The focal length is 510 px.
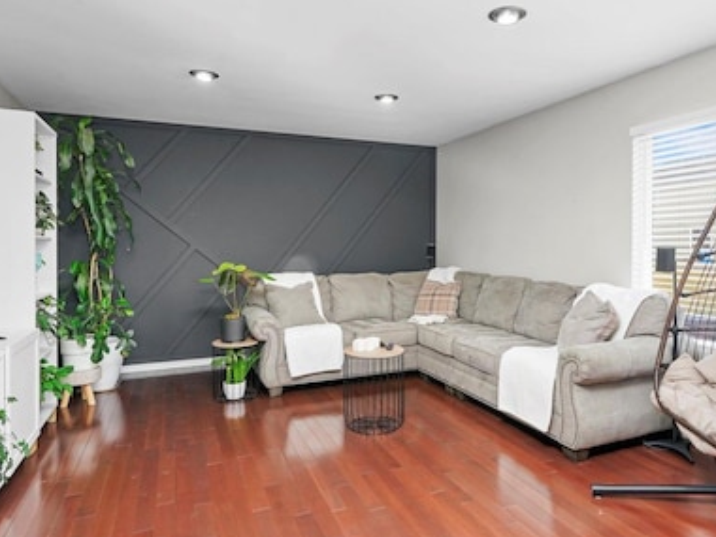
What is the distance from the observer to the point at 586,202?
3858 millimetres

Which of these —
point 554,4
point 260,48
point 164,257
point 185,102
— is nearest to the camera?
point 554,4

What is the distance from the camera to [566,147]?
4.06m

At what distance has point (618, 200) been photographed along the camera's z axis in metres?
3.57

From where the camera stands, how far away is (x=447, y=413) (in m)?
3.80

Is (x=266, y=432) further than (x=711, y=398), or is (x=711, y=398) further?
(x=266, y=432)

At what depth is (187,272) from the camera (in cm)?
524

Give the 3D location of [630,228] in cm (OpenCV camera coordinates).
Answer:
(199, -29, 349)

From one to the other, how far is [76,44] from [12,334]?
173 cm

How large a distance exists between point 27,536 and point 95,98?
3.24 m

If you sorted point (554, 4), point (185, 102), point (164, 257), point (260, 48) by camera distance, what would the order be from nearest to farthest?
1. point (554, 4)
2. point (260, 48)
3. point (185, 102)
4. point (164, 257)

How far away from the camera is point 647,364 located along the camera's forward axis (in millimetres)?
2911

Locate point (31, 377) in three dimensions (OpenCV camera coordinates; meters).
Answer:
(-1.85, 0.62, 3.12)

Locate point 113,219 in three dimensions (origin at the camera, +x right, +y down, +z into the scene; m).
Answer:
(-2.13, -0.45, 4.66)

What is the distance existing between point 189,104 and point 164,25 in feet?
5.40

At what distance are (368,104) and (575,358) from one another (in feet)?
8.74

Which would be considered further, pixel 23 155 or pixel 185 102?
pixel 185 102

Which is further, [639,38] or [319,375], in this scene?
[319,375]

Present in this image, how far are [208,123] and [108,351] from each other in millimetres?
2283

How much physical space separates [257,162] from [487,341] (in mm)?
3050

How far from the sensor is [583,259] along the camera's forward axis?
12.9 feet

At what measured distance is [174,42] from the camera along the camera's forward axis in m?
3.03

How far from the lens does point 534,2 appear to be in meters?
2.36
